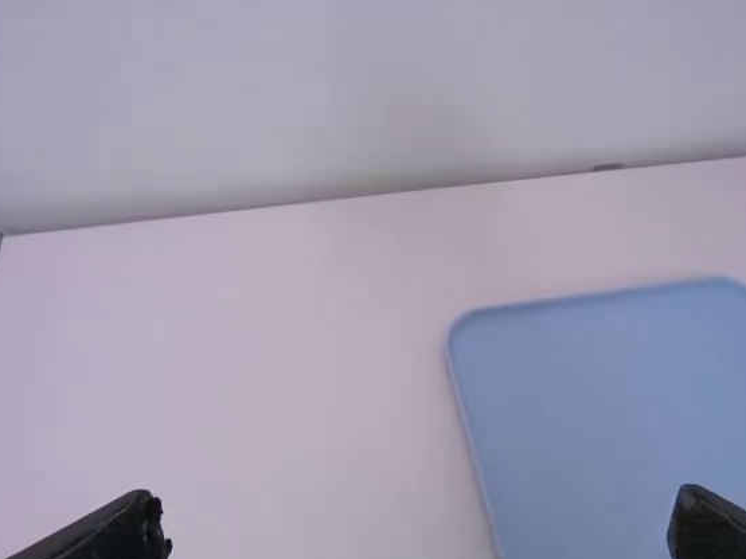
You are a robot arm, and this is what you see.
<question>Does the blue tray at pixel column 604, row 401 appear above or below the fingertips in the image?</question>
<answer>Above.</answer>
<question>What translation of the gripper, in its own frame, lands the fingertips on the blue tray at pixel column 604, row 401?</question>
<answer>Right by 5.4 inches, down by 5.6 inches and forward by 9.8 inches.</answer>
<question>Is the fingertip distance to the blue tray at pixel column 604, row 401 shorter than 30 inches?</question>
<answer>Yes.</answer>
